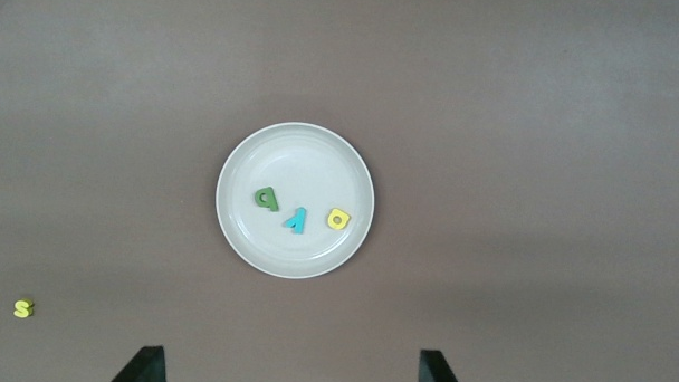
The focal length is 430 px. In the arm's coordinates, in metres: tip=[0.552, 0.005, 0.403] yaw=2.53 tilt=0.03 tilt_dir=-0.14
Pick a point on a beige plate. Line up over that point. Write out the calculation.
Beige plate: at (294, 155)
Where the gripper would land: (322, 206)
Error right in the picture ≈ -0.036 m
Error up in the picture ≈ 0.067 m
Picture right, in the arm's axes = (cos(yaw), sin(yaw)) = (cos(2.53), sin(2.53)) = (-0.819, 0.574)
Picture up, in the arm's axes = (-sin(yaw), cos(yaw)) = (-0.574, -0.819)
Move = error right × picture right + error up × picture up = -0.036 × (-0.819, 0.574) + 0.067 × (-0.574, -0.819) = (-0.009, -0.076) m
New position = tip + move = (0.552, 0.005) + (-0.009, -0.076) = (0.543, -0.071) m
Length of the move = √((-0.009)² + (-0.076)²) = 0.077 m
Lined up before the move (within 0.02 m)? 0.077 ≥ 0.02, so no
